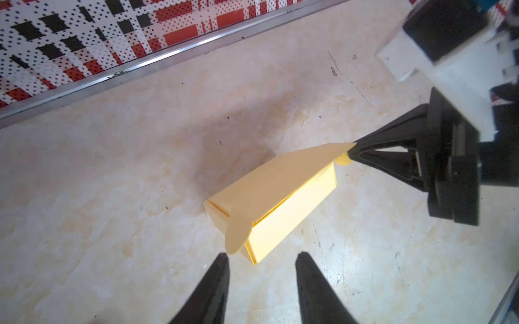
the paper box at pixel (256, 211) lateral offset from jaws: 0.004 m left
the paper box at pixel (256, 211) along-axis offset from the fingertips: 0.052 m
